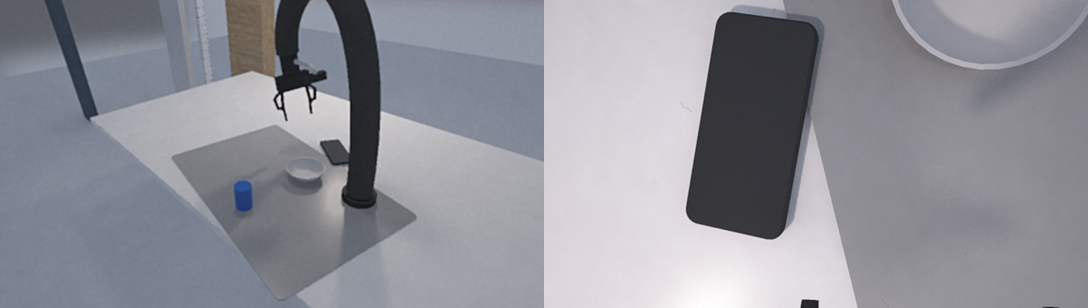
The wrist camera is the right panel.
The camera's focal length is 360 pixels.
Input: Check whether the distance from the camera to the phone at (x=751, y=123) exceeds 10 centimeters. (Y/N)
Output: Y.
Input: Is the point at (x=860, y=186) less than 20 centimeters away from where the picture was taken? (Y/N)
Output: N.
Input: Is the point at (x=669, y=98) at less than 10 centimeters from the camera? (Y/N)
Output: N.
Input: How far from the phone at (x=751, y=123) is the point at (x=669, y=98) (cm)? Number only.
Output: 6.9
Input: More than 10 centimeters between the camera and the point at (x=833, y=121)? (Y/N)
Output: Y.
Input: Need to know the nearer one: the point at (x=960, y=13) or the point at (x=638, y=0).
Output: point at (x=960, y=13)
